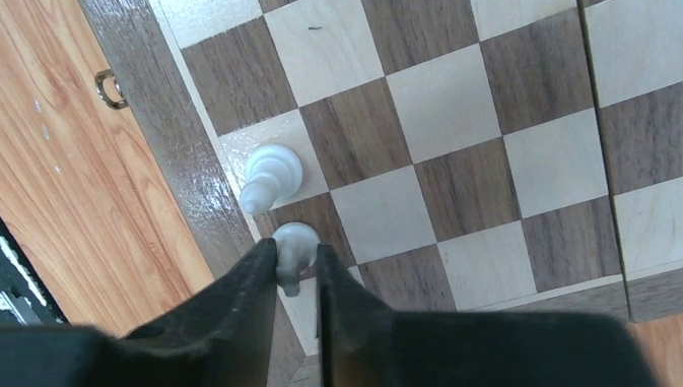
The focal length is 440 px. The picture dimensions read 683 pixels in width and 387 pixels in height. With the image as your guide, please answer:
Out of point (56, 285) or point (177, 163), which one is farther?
point (56, 285)

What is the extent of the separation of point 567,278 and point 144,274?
0.576ft

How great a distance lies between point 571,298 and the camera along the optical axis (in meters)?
0.163

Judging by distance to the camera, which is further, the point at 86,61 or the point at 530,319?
the point at 86,61

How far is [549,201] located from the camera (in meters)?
0.151

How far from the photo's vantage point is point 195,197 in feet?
0.511

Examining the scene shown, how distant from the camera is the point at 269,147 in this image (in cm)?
14.3

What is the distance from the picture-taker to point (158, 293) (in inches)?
7.82

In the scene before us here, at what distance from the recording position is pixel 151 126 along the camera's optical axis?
0.147 m

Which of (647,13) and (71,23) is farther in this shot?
(71,23)

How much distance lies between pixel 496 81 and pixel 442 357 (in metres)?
0.122

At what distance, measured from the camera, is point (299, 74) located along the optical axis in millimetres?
140

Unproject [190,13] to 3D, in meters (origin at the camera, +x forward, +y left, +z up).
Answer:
(0.134, 0.048, 0.057)

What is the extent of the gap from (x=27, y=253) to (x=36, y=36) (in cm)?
9.9

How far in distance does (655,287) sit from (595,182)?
0.048 meters

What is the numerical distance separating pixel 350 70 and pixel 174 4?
0.195 feet

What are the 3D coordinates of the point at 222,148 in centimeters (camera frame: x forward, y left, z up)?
(14.9, 4.1, 1.5)

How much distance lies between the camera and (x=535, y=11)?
13.2 cm

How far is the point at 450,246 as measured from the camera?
0.158 m

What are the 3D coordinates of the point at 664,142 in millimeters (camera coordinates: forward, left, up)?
(144, -102, 16)

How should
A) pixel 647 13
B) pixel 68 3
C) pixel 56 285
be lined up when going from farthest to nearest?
pixel 56 285, pixel 68 3, pixel 647 13

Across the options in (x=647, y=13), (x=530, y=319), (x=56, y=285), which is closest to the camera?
(x=530, y=319)

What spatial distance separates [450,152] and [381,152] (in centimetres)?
2.3
